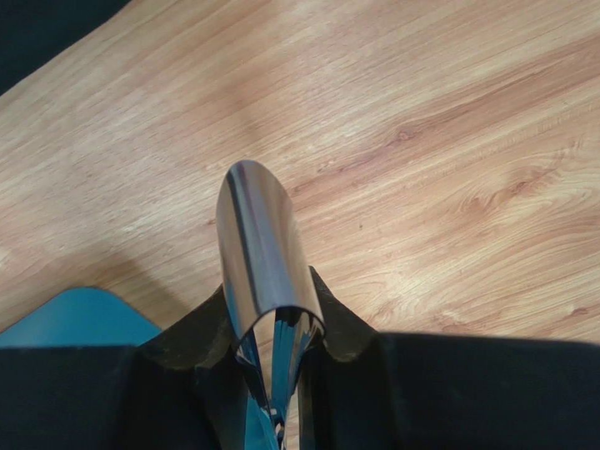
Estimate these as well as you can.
How far do you reckon the spot at pixel <389, 289> is from the box @ <75, 319> in centimetres? Answer in JSON.
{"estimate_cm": 16.8}
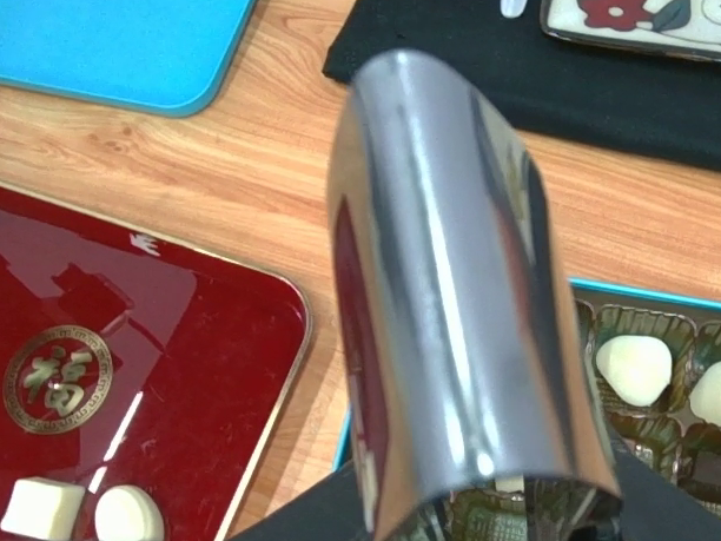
How far do you reckon the spot at pixel <290, 414> is from the spot at pixel <193, 369> in centimetres? Answer in JSON.
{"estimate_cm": 5.5}
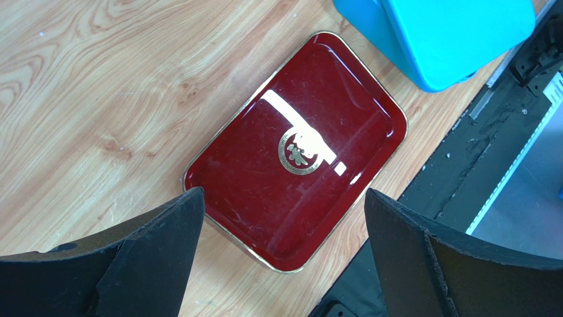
How far do you reckon the spot at pixel <77, 30> is from the empty red tray @ <250, 191> in centimetres? Answer in JSON.
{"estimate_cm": 22.4}
